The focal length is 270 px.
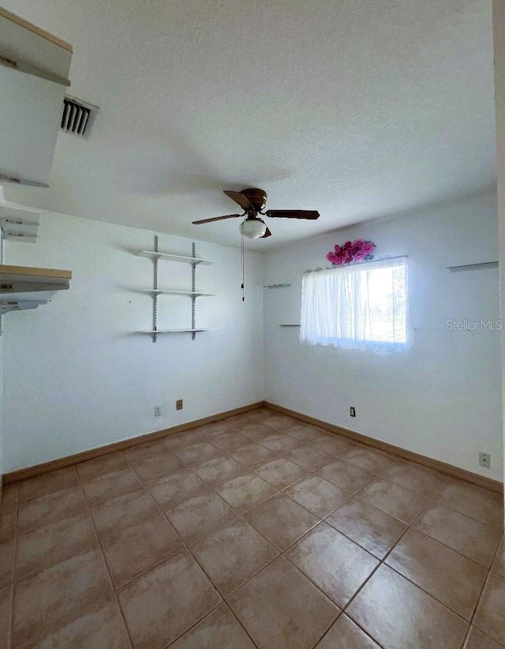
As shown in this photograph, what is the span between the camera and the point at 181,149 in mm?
1599

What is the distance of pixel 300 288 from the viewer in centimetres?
372

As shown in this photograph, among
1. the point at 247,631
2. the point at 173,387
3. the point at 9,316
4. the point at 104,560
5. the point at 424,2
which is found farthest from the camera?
the point at 173,387

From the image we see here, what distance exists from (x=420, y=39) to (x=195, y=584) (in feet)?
8.63

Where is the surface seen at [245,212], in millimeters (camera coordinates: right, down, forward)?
(-62, -925, 2217)

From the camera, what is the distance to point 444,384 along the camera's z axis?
2.44m

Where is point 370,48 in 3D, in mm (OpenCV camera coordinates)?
(448, -1048, 1017)

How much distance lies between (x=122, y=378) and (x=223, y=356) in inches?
52.9

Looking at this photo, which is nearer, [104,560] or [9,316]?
[104,560]

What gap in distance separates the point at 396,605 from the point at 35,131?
236cm

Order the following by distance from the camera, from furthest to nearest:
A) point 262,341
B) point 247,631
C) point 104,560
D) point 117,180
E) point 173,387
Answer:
point 262,341 → point 173,387 → point 117,180 → point 104,560 → point 247,631

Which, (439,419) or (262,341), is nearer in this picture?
(439,419)

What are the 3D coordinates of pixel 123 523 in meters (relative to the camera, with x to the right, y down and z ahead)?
(-0.89, 1.37, 1.85)

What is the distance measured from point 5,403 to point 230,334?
2.46 metres

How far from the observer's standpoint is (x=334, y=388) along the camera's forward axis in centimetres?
332

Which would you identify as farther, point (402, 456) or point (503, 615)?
point (402, 456)

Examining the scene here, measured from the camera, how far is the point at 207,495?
7.02ft

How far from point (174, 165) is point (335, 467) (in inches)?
112

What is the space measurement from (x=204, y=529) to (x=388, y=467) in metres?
1.76

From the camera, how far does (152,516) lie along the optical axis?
1.91m

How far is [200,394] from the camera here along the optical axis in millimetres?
3561

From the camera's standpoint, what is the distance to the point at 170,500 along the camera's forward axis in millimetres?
2086

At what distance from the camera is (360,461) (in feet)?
8.60
